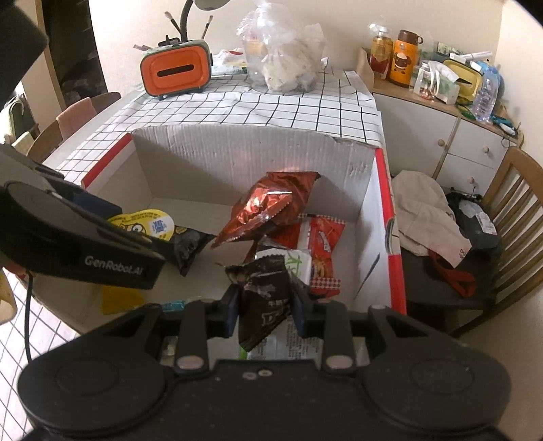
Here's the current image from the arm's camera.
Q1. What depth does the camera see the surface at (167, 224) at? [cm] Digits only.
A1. 19.4

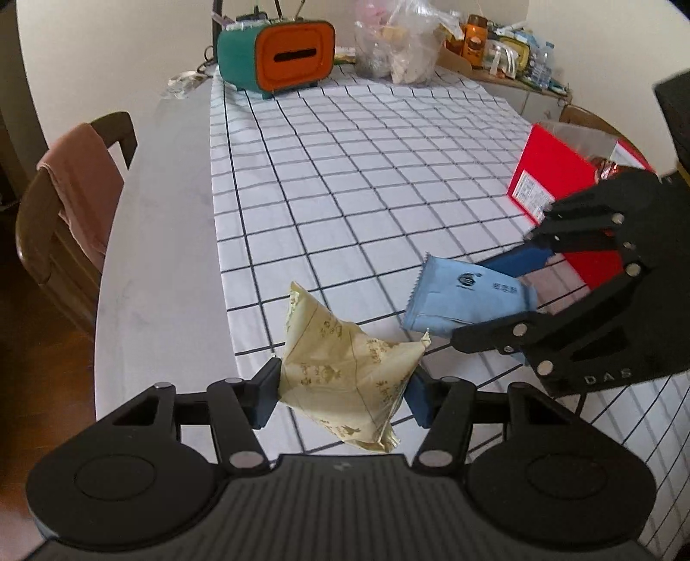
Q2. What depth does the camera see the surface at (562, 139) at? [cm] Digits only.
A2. 31.8

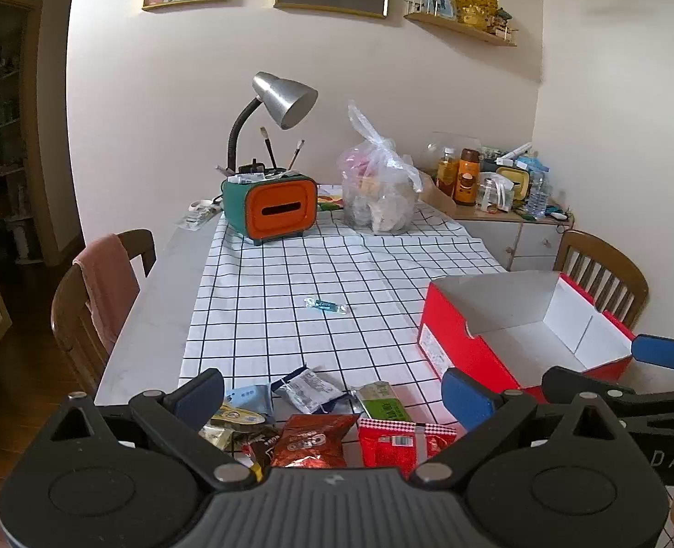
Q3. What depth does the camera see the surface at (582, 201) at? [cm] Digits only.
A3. 105.6

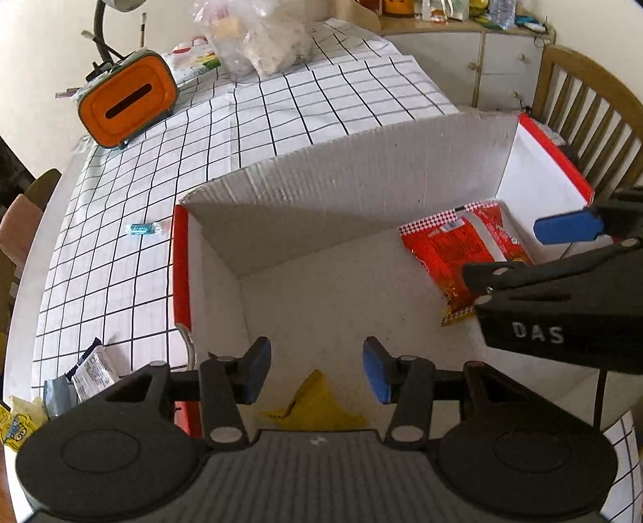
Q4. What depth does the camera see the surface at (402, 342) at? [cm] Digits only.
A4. 22.7

